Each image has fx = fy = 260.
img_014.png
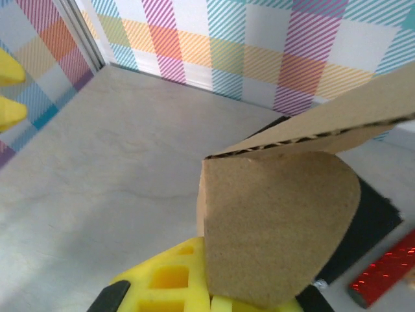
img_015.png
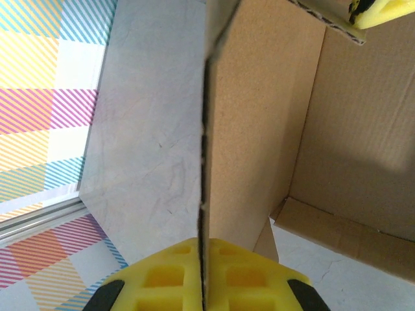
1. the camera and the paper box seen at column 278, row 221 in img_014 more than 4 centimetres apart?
yes
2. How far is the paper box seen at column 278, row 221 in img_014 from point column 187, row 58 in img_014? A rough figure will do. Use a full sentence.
Measured point to point, the paper box seen at column 278, row 221 in img_014 and point column 187, row 58 in img_014 are 68 centimetres apart.
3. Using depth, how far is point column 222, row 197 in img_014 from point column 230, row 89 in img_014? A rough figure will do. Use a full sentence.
As the crow flies, point column 222, row 197 in img_014 to point column 230, row 89 in img_014 is 66 centimetres.
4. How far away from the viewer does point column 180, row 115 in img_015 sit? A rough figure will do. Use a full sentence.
Relative to the camera, point column 180, row 115 in img_015 sits at a depth of 37 centimetres.
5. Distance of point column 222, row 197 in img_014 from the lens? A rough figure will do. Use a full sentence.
Relative to the camera, point column 222, row 197 in img_014 sits at a depth of 6 centimetres.
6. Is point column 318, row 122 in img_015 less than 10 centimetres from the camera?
no
